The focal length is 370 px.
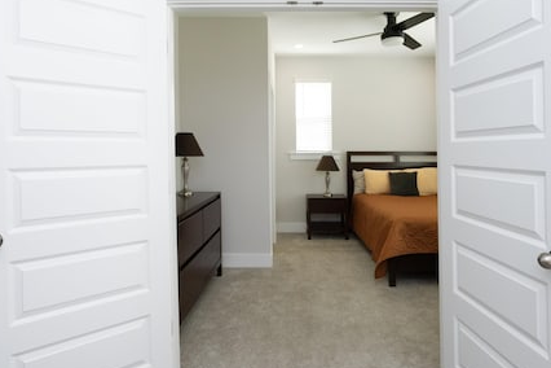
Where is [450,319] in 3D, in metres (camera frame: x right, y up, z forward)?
(0.83, -0.64, 1.82)

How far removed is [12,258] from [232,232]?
2.85 m

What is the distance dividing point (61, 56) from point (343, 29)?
382 cm

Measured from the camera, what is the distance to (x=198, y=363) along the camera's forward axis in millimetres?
2218

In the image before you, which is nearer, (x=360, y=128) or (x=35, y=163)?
(x=35, y=163)

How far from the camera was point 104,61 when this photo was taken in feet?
5.04

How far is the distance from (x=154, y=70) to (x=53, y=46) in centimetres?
42

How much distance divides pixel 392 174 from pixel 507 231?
4.04 m

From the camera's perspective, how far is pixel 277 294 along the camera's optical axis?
3353mm

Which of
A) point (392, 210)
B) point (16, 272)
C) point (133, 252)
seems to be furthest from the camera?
point (392, 210)

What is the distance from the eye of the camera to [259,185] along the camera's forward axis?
4.15 m

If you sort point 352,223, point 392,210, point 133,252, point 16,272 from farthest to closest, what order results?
point 352,223
point 392,210
point 133,252
point 16,272

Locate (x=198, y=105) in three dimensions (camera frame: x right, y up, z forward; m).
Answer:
(-0.88, 0.90, 4.10)

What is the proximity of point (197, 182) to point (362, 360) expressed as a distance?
2586mm

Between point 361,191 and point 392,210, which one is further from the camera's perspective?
point 361,191

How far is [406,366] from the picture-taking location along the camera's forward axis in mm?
2218

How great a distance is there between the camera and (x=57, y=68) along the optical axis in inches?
56.2

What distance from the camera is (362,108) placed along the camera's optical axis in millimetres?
5935

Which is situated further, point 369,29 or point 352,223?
point 352,223

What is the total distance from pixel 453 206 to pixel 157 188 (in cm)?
139

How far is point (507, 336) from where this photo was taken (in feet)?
4.59

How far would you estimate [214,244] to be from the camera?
3593 millimetres

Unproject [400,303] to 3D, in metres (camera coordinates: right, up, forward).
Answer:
(1.02, -0.98, 3.12)
